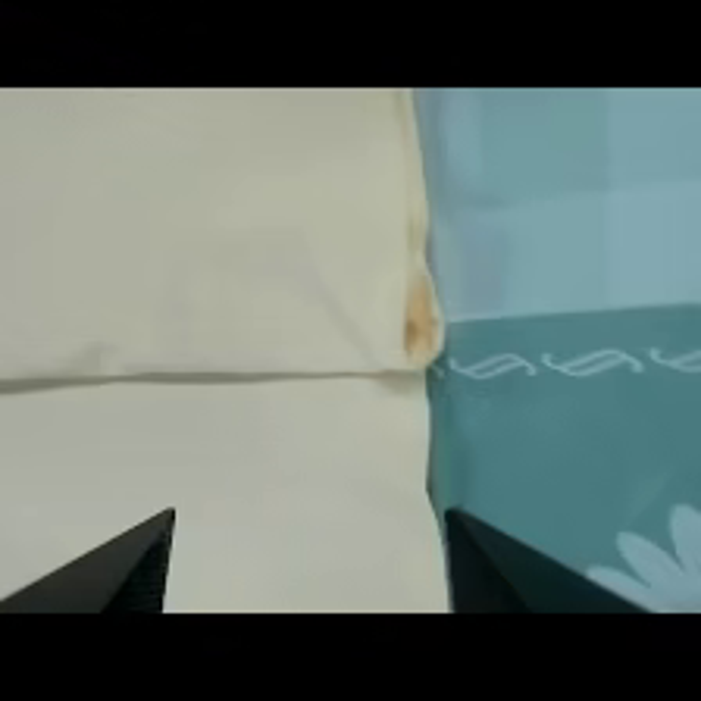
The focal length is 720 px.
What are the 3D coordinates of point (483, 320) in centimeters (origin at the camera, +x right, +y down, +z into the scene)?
(6.7, -2.6, 26.7)

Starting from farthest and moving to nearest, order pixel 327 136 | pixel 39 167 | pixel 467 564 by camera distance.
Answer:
1. pixel 39 167
2. pixel 327 136
3. pixel 467 564

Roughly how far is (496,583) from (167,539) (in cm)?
8.1

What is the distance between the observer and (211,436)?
1.179 feet

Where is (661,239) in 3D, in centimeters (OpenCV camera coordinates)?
(11.2, -4.7, 22.6)

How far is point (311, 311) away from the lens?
0.303 metres

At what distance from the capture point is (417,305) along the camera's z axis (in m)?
0.279

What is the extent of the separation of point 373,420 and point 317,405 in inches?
1.08

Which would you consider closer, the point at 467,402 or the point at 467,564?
the point at 467,564

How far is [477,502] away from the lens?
0.302 meters

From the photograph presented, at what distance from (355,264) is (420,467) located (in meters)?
0.092

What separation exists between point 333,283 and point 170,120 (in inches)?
3.81

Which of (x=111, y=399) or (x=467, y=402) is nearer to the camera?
(x=467, y=402)

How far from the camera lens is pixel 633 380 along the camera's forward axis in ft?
0.819

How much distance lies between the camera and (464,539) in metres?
0.179

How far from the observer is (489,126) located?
23.6 centimetres

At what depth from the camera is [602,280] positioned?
0.240 meters

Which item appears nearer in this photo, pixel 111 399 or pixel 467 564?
pixel 467 564

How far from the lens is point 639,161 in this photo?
0.220 meters

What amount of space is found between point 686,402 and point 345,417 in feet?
0.439

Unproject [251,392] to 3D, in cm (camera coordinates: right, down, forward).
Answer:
(-2.5, 0.1, 33.7)

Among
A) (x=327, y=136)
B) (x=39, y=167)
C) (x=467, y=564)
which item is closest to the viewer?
(x=467, y=564)
